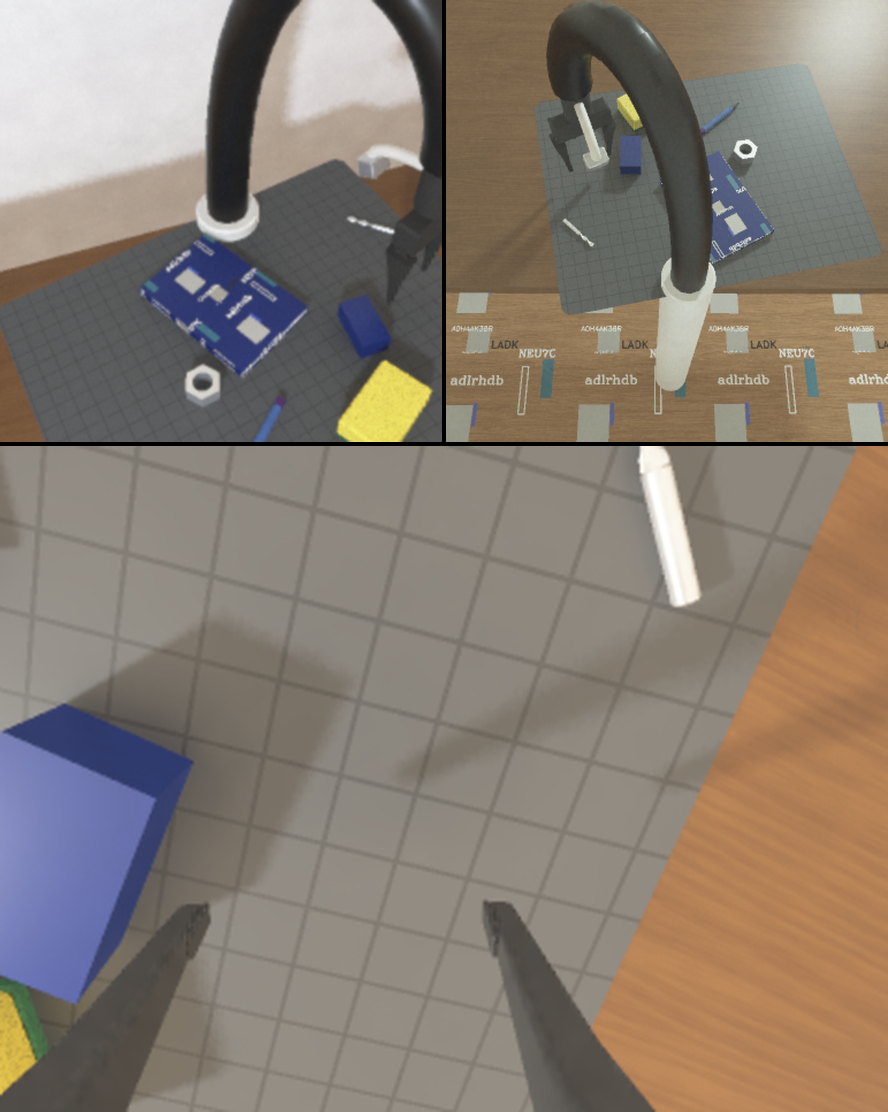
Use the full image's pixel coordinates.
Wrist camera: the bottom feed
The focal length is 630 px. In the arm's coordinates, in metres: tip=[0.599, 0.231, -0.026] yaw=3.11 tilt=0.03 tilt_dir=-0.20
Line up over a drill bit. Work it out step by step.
Drill bit: at (651, 454)
Spot straight below the gripper: (356, 853)
Error right in the picture ≈ 0.070 m
Error up in the picture ≈ 0.103 m
Picture right, in the arm's axes = (cos(yaw), sin(yaw)) = (cos(3.11), sin(3.11)) = (-1.000, 0.032)
Picture up, in the arm's axes = (-sin(yaw), cos(yaw)) = (-0.032, -1.000)
Move = error right · picture right + error up · picture up = 0.070 · (-1.000, 0.032) + 0.103 · (-0.032, -1.000) = (-0.073, -0.101) m
New position = tip + move = (0.599, 0.231) + (-0.073, -0.101) = (0.526, 0.130) m
Length of the move = √((-0.073)² + (-0.101)²) = 0.125 m
Lined up before moving (within 0.02 m)? 0.125 ≥ 0.02, so no
